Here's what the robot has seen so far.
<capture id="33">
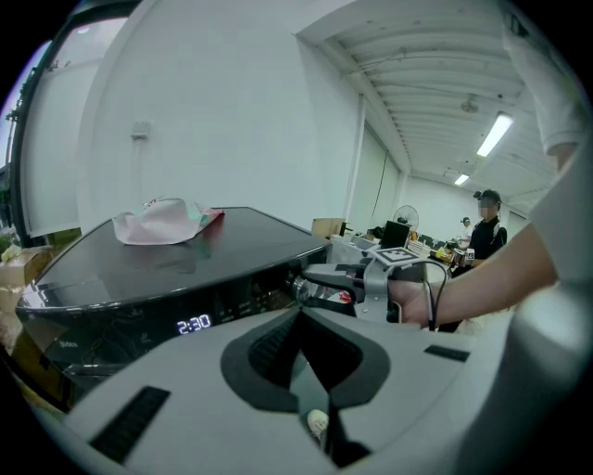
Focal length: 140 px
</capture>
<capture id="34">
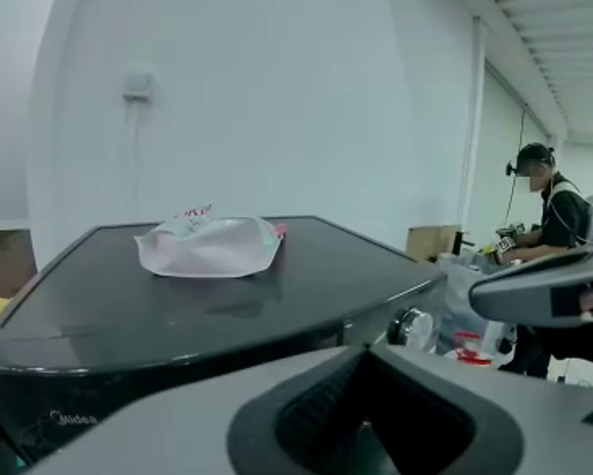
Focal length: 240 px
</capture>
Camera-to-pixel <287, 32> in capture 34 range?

2.6 feet

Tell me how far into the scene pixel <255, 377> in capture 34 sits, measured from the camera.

0.3 feet

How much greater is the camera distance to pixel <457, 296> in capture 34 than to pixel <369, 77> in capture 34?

1.0 feet

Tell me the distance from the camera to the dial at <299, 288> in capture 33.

0.7 feet

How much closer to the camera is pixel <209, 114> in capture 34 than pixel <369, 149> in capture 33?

3.9 feet

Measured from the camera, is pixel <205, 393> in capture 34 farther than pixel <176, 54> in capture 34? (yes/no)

no

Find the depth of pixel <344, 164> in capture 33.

4.7 feet

